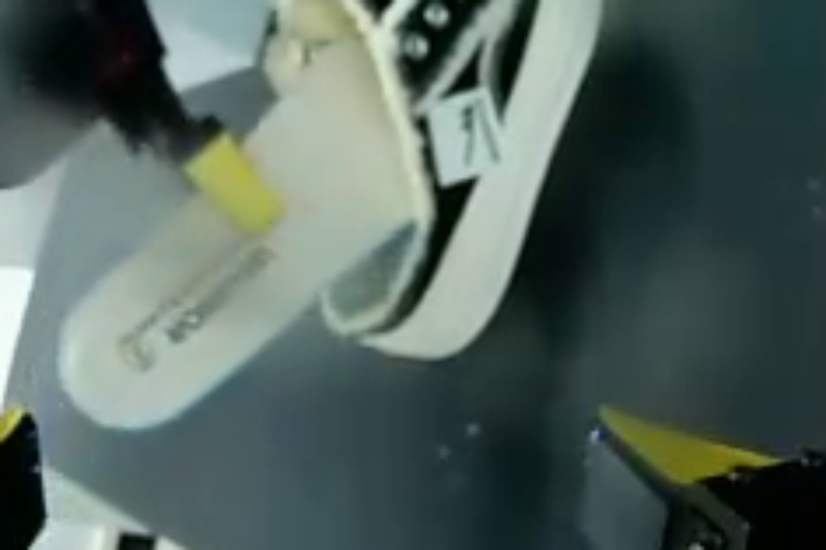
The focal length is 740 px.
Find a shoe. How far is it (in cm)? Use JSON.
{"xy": [467, 1], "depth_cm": 30.2}
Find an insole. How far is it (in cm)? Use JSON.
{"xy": [201, 299], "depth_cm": 28.4}
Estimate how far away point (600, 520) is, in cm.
9.6
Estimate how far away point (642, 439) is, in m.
0.089
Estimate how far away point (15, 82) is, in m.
0.309
